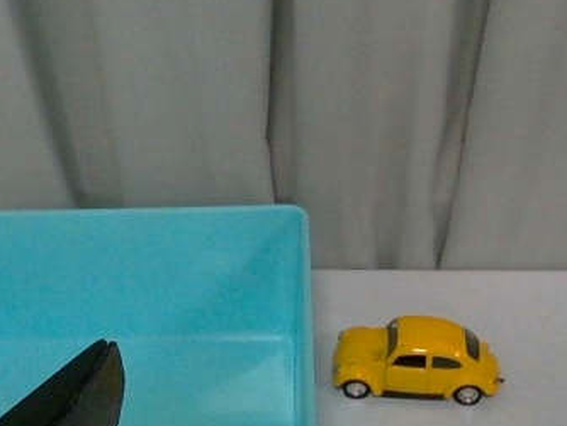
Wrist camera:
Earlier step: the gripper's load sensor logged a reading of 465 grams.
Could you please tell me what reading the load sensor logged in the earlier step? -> 465 grams
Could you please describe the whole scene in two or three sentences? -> A yellow toy car sits on a pale surface, to the right of a light blue open container. Grey curtain-like fabric hangs in folds across the background. A dark object, probably part of the gripper, pokes into view at the lower left.
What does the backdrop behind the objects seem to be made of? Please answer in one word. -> Fabric
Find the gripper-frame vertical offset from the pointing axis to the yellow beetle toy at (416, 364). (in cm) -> Down by 22.2 centimeters.
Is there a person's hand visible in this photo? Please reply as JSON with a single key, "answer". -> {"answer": "no"}
